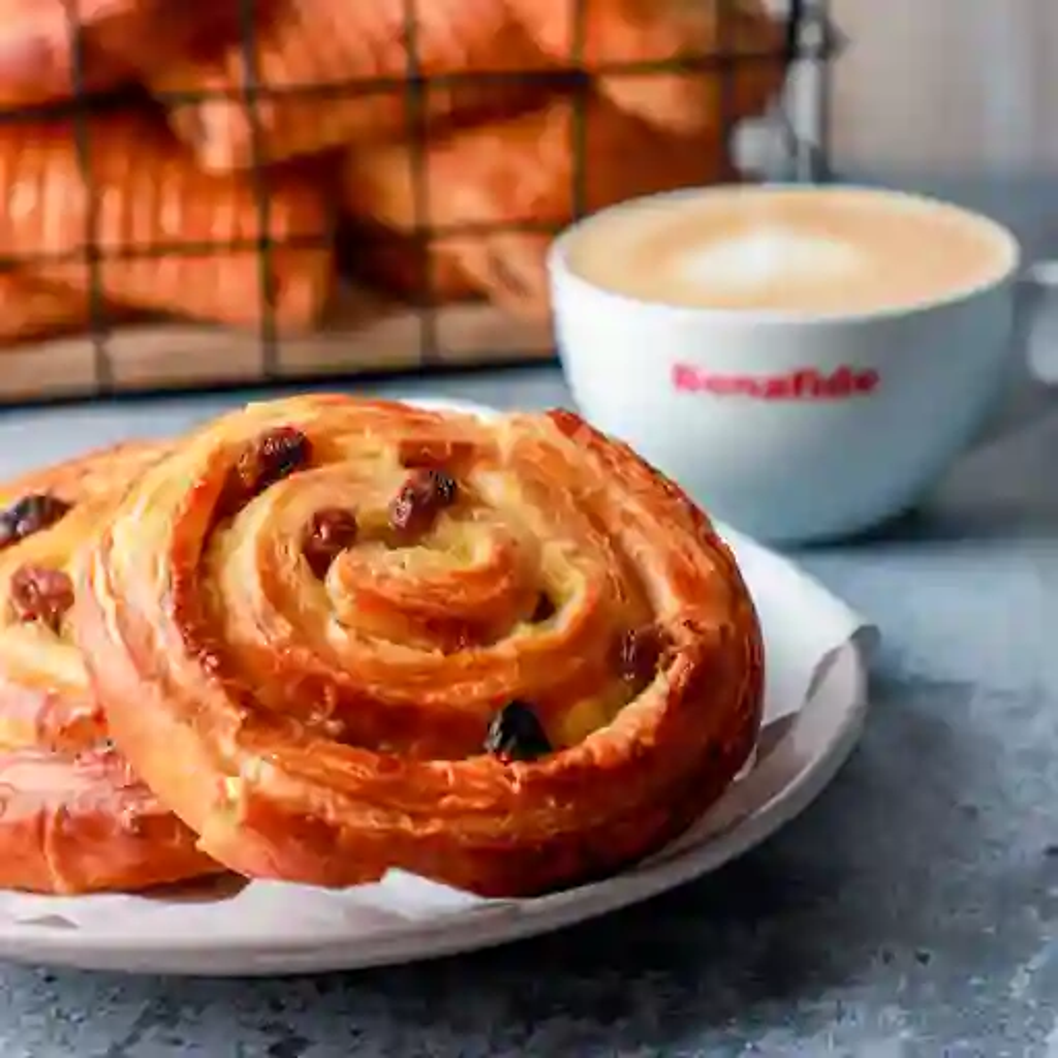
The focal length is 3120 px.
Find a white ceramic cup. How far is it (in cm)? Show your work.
Position in the image: (790, 391)
Endpoints: (567, 379), (992, 403)
Size in pixels = √((992 - 567)² + (403 - 379)²) = 426 px
Actual size ≈ 8.8 cm
Depth = focal length × actual size / size in pixels = 3120 × 8.8 / 426 = 64.5 cm
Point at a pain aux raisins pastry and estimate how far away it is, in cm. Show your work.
Position in the image: (422, 645)
Endpoints: (81, 602), (757, 689)
Size in pixels = √((757 - 81)² + (689 - 602)²) = 682 px
Actual size ≈ 11.3 cm
Depth = focal length × actual size / size in pixels = 3120 × 11.3 / 682 = 51.7 cm
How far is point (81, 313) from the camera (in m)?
0.746
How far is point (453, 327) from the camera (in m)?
0.764
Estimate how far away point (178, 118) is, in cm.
73.5
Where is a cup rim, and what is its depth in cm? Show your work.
Position in the image: (796, 315)
Endpoints: (548, 257), (1019, 257)
Size in pixels = 1019 - 548 = 471 px
Actual size ≈ 10.1 cm
Depth = focal length × actual size / size in pixels = 3120 × 10.1 / 471 = 66.9 cm
